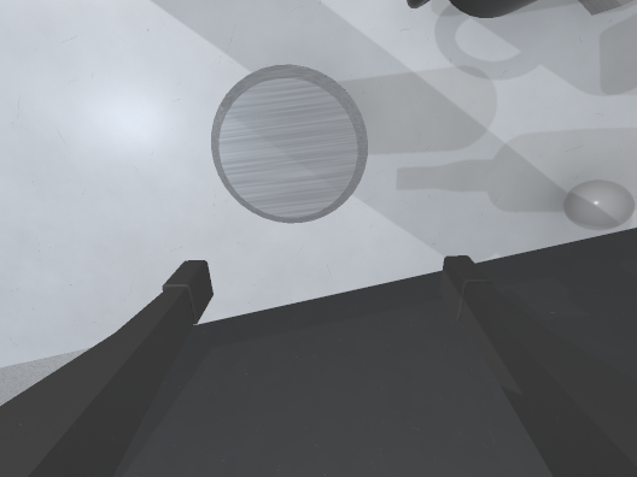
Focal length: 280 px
The gripper is lined up with the can at (288, 143) once it moves 12 millimetres to the left and 49 millimetres up.
To grasp the ball at (598, 205), the jaws have to slide right.
